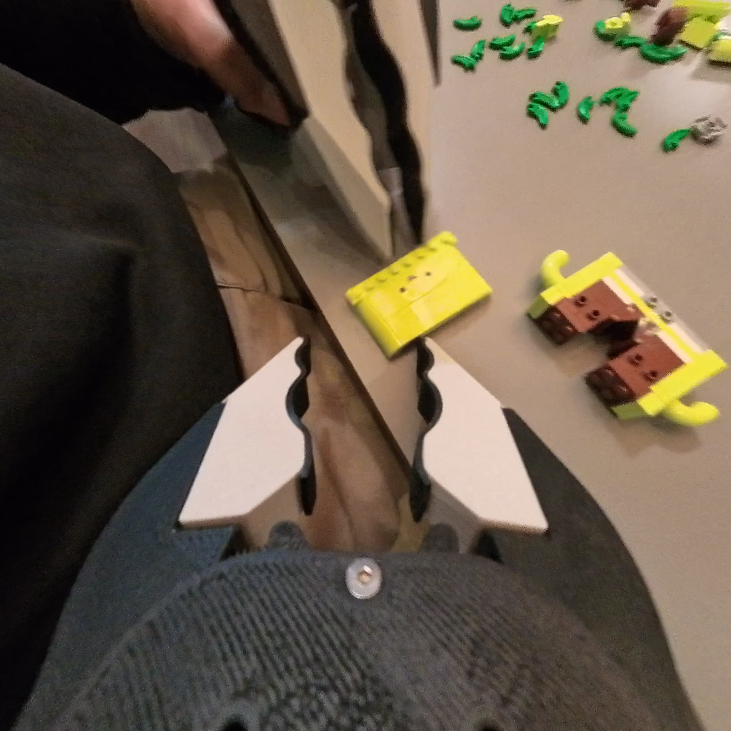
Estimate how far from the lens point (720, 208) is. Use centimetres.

roughly 16.5 centimetres

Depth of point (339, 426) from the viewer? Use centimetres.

roughly 18.7 centimetres

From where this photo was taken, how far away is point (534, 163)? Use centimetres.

roughly 18.2 centimetres

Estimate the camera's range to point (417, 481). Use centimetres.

roughly 7.6 centimetres

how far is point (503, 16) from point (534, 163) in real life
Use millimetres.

roughly 127 millimetres

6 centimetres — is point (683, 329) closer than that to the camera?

no

